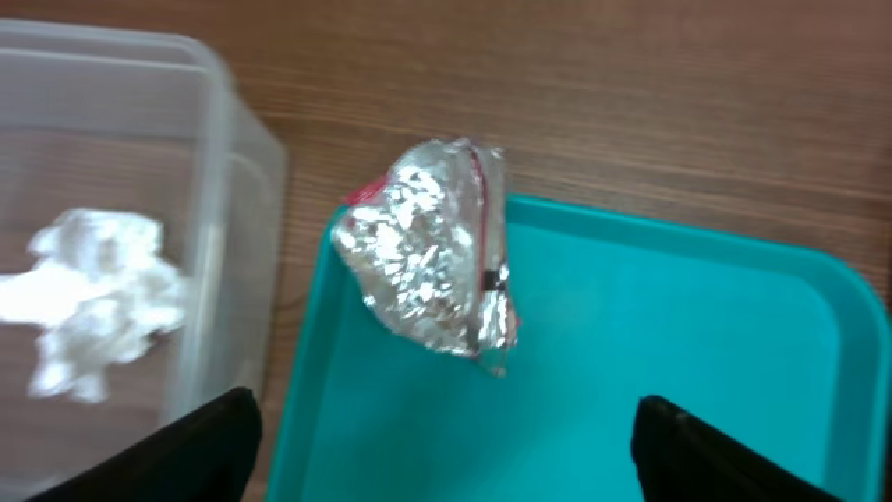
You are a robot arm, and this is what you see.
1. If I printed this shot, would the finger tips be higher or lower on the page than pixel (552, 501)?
higher
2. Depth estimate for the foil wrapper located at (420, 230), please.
226 millimetres
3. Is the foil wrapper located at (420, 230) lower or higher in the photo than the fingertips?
higher
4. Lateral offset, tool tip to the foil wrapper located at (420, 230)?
13 millimetres to the left
